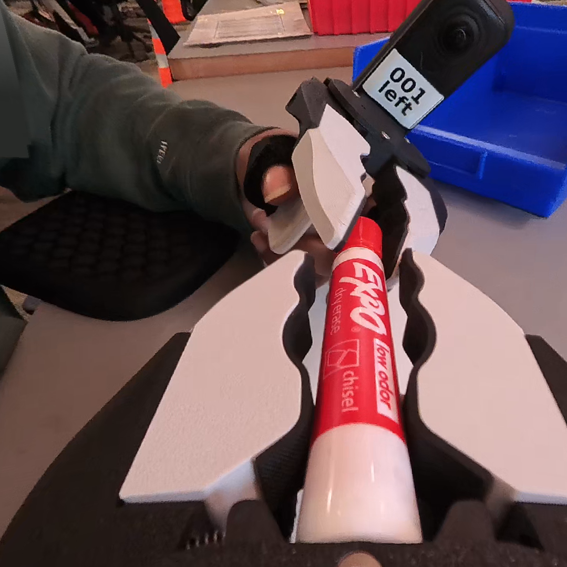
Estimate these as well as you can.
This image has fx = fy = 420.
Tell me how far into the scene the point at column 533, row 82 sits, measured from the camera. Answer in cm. 49.5 centimeters
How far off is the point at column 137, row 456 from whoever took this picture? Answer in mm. 73 millimeters
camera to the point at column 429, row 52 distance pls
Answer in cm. 21.3 centimeters
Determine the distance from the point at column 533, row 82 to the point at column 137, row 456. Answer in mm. 618 millimeters
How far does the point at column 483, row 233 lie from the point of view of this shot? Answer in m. 0.311 meters
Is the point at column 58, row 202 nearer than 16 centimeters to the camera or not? nope
